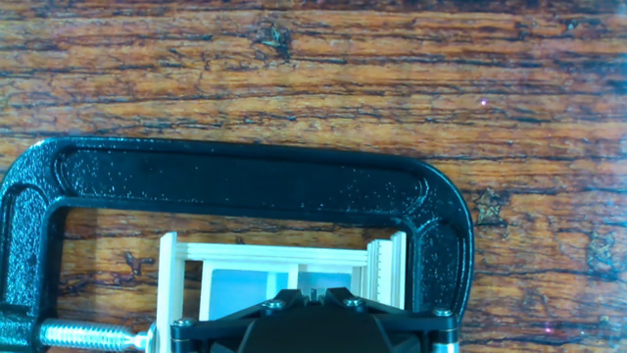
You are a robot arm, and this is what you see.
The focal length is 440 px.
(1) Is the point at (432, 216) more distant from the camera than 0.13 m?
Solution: Yes
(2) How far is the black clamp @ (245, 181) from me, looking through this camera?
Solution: 28 cm
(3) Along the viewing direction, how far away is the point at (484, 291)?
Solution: 29 cm
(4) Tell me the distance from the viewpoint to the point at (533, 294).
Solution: 29 cm
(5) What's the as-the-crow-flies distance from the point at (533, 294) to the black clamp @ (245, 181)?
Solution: 20 cm
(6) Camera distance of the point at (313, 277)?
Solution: 28 cm
